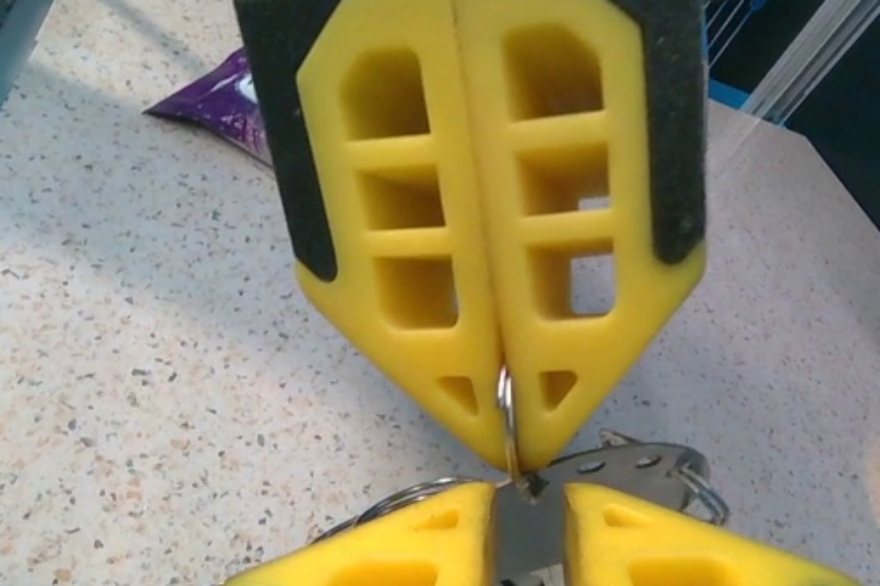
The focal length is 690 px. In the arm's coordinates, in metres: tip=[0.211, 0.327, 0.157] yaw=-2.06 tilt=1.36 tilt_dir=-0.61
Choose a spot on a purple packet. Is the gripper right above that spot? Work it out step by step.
Purple packet: pixel (221, 100)
Where the gripper would land: (530, 518)
Error right in the image: about -0.098 m
Error up in the image: about 0.252 m
Image right, in the arm's axes = (cos(yaw), sin(yaw)) = (cos(-2.06), sin(-2.06)) = (-0.470, -0.883)
Image up, in the arm's axes = (-sin(yaw), cos(yaw)) = (0.883, -0.470)
Move = error right * image right + error up * image up = -0.098 * (-0.470, -0.883) + 0.252 * (0.883, -0.470) = (0.269, -0.032) m
New position = tip + move = (0.211, 0.327) + (0.269, -0.032) = (0.480, 0.295) m
Distance to move = sqrt(0.269^2 + (-0.032)^2) = 0.271 m
Lined up (within 0.02 m)? 0.271 >= 0.02, so no
